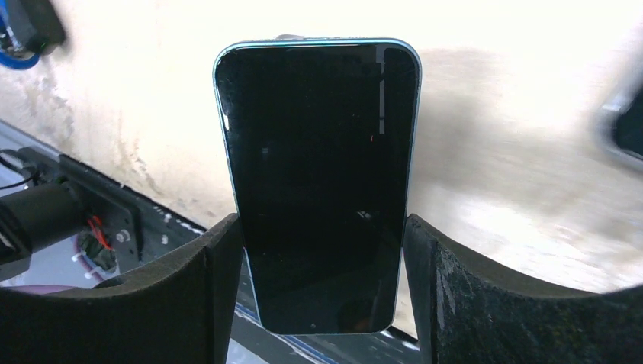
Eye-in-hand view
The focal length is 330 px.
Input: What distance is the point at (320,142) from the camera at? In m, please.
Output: 0.121 meters
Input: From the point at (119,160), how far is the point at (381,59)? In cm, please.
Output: 30.2 centimeters
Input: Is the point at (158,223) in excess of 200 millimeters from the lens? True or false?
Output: True
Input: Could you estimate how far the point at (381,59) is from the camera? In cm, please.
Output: 10.8 centimeters
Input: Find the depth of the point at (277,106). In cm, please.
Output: 11.5 centimeters
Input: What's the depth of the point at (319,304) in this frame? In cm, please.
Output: 15.7 centimeters
